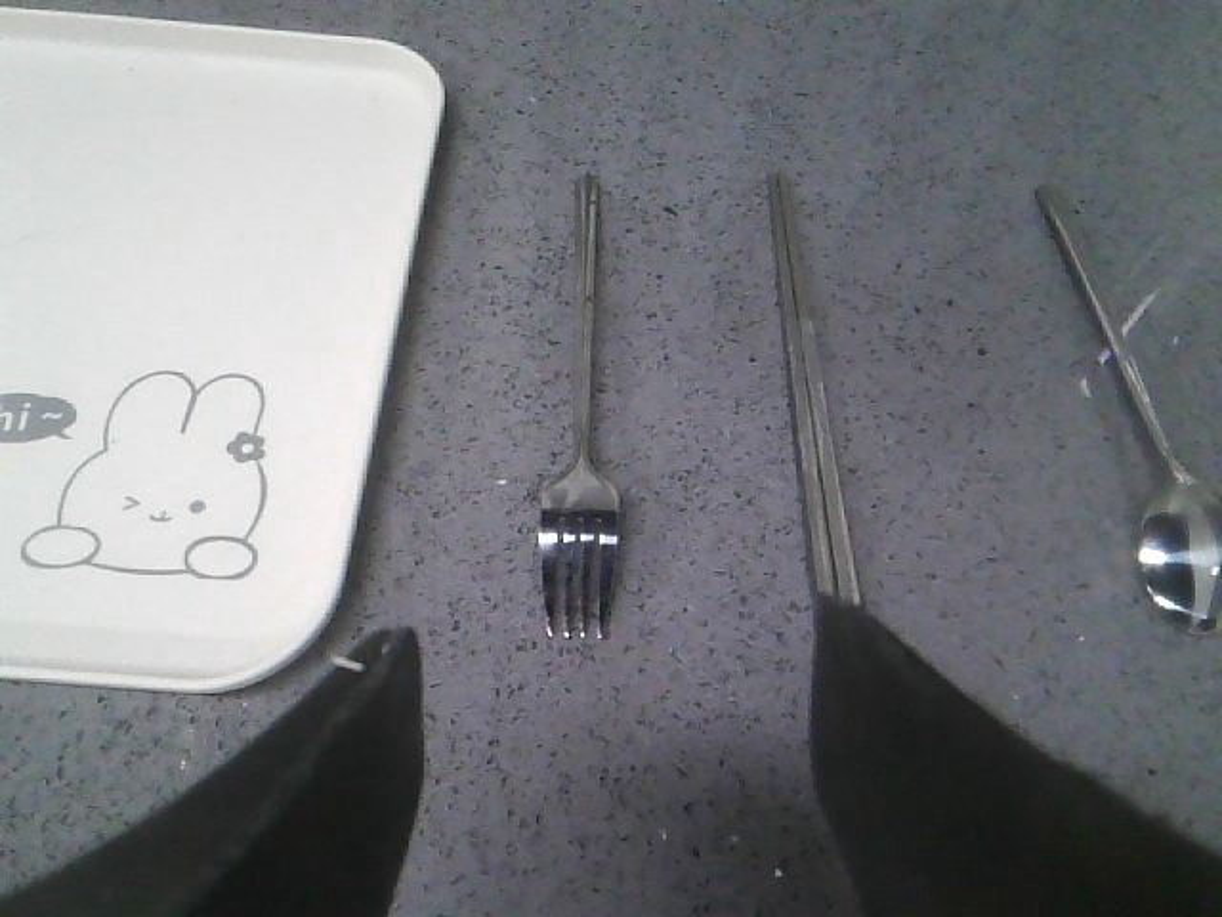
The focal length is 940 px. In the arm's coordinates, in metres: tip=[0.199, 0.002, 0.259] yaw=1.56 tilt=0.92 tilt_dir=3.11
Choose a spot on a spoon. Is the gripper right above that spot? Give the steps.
Spoon: pixel (1180, 524)
Going straight down, the gripper lands at: (619, 875)
Offset right in the picture ~ 0.177 m
Offset up in the picture ~ 0.097 m
Picture right, in the arm's axes = (cos(yaw), sin(yaw)) = (cos(1.56), sin(1.56)) = (0.011, 1.000)
Picture up, in the arm's axes = (-sin(yaw), cos(yaw)) = (-1.000, 0.011)
Move = offset right * picture right + offset up * picture up = 0.177 * (0.011, 1.000) + 0.097 * (-1.000, 0.011) = (-0.095, 0.178) m
Goal = tip + move = (0.199, 0.002) + (-0.095, 0.178) = (0.104, 0.180) m
Length of the move = sqrt((-0.095)**2 + 0.178**2) = 0.202 m
Lined up (within 0.02 m)? 0.202 >= 0.02, so no
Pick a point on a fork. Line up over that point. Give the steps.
Fork: pixel (579, 526)
Going straight down, the gripper lands at: (619, 875)
Offset right in the picture ~ -0.010 m
Offset up in the picture ~ 0.095 m
Picture right, in the arm's axes = (cos(yaw), sin(yaw)) = (cos(1.56), sin(1.56)) = (0.011, 1.000)
Picture up, in the arm's axes = (-sin(yaw), cos(yaw)) = (-1.000, 0.011)
Move = offset right * picture right + offset up * picture up = -0.010 * (0.011, 1.000) + 0.095 * (-1.000, 0.011) = (-0.095, -0.009) m
Goal = tip + move = (0.199, 0.002) + (-0.095, -0.009) = (0.104, -0.007) m
Length of the move = sqrt((-0.095)**2 + (-0.009)**2) = 0.095 m
Lined up already (within 0.02 m)? 0.095 >= 0.02, so no
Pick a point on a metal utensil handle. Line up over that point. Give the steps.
Metal utensil handle: pixel (1054, 205)
Going straight down, the gripper lands at: (619, 875)
Offset right in the picture ~ 0.177 m
Offset up in the picture ~ 0.239 m
Picture right, in the arm's axes = (cos(yaw), sin(yaw)) = (cos(1.56), sin(1.56)) = (0.011, 1.000)
Picture up, in the arm's axes = (-sin(yaw), cos(yaw)) = (-1.000, 0.011)
Move = offset right * picture right + offset up * picture up = 0.177 * (0.011, 1.000) + 0.239 * (-1.000, 0.011) = (-0.237, 0.180) m
Goal = tip + move = (0.199, 0.002) + (-0.237, 0.180) = (-0.038, 0.182) m
Length of the move = sqrt((-0.237)**2 + 0.180**2) = 0.298 m
Lined up already (within 0.02 m)? 0.298 >= 0.02, so no
